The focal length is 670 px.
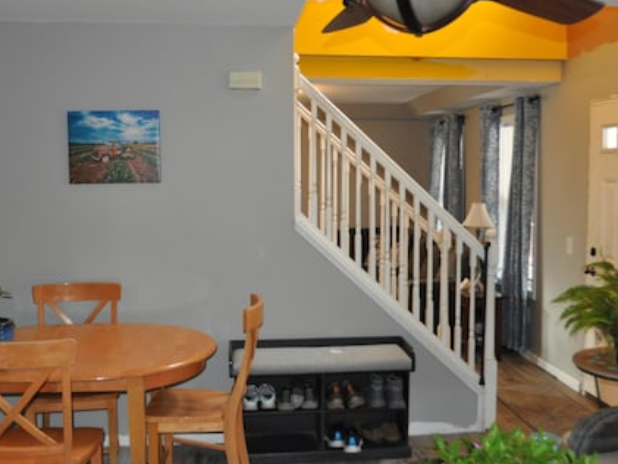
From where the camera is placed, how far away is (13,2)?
341 cm

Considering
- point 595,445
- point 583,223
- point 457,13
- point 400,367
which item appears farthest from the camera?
point 583,223

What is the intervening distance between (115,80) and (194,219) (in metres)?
0.94

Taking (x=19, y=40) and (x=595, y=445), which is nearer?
(x=595, y=445)

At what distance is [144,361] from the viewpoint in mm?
2998

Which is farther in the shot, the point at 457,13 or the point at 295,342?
the point at 295,342

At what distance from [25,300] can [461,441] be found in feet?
9.93

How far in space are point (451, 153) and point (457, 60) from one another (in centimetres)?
266

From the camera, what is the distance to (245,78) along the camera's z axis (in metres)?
3.92

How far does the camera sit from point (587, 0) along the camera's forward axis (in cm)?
174

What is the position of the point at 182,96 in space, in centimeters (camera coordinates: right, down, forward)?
(-75, -80, 394)

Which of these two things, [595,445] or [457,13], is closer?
[457,13]

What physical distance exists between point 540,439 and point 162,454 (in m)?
2.44

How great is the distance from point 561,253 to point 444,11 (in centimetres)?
417

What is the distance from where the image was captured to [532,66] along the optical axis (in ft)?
17.1

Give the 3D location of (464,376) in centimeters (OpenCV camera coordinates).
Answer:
(97, 90, 418)

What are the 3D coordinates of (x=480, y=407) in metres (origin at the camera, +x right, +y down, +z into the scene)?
(1.08, 1.10, 4.22)

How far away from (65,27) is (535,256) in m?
4.03

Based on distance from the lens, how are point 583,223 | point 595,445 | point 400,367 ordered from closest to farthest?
point 595,445 < point 400,367 < point 583,223

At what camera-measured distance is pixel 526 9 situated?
1.91m

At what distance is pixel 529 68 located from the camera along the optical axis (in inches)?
205

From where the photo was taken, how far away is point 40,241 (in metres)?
3.97

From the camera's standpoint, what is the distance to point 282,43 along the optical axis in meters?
3.96
